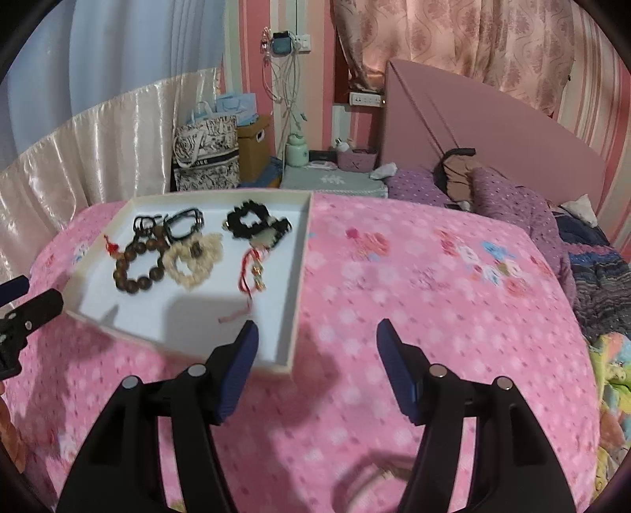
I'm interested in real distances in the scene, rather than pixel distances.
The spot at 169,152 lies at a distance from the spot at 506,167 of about 1546 millimeters.
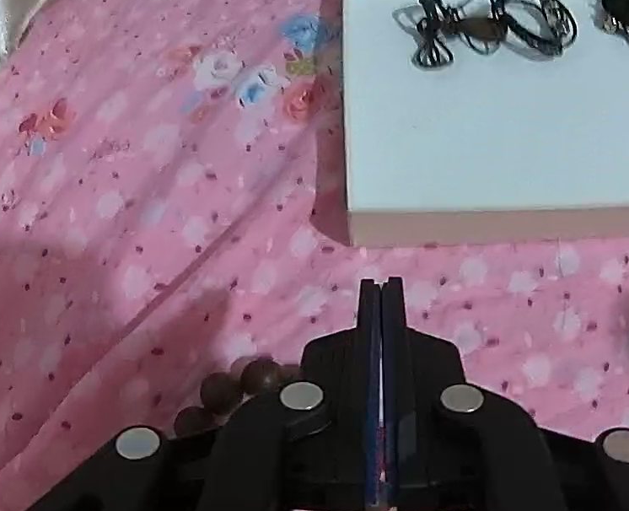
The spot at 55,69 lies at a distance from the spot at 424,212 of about 305 millimeters.
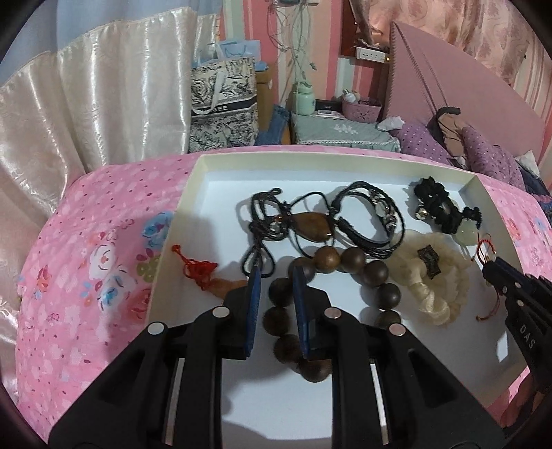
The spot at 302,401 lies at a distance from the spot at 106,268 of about 187 millimeters.
